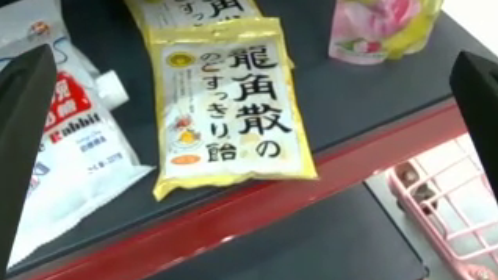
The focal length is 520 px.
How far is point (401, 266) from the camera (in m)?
0.79
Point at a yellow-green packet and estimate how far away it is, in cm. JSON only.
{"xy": [230, 133], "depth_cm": 43.1}
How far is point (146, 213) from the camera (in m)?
0.41
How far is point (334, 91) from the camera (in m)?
0.50
